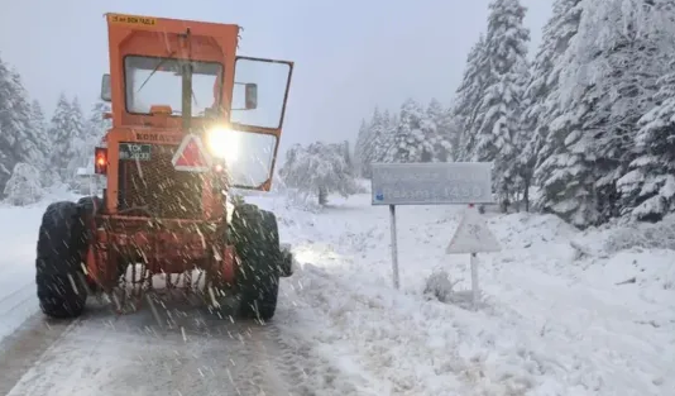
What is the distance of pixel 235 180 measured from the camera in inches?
270

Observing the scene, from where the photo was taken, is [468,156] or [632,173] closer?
[632,173]

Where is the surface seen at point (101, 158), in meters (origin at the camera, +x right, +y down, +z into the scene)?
(-2.56, -0.42, 6.43)

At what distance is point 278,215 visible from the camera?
26.5 m

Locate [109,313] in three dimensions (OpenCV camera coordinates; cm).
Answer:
(-247, 125, 644)

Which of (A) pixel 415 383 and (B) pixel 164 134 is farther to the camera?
(B) pixel 164 134

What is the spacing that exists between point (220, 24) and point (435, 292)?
4840 mm

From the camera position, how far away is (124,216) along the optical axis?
5975mm

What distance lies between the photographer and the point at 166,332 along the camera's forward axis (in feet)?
18.9

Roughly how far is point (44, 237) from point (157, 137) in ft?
4.89

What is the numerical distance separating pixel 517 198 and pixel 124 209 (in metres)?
28.2

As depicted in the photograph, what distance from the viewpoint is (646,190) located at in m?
14.2

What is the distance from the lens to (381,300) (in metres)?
6.93

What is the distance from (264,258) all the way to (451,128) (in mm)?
66239

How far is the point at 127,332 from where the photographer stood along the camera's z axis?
568cm

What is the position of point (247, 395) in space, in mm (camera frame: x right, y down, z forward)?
(-628, 1367, 4166)

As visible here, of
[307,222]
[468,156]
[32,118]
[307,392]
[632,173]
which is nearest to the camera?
[307,392]

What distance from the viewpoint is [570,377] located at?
427cm

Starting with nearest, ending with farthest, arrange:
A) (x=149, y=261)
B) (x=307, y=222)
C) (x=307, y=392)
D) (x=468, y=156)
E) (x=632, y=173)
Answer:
(x=307, y=392), (x=149, y=261), (x=632, y=173), (x=307, y=222), (x=468, y=156)

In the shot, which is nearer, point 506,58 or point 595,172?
point 595,172

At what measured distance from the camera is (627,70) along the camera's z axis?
16311mm

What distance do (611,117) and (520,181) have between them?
12930 mm

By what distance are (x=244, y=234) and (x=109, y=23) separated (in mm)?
2734
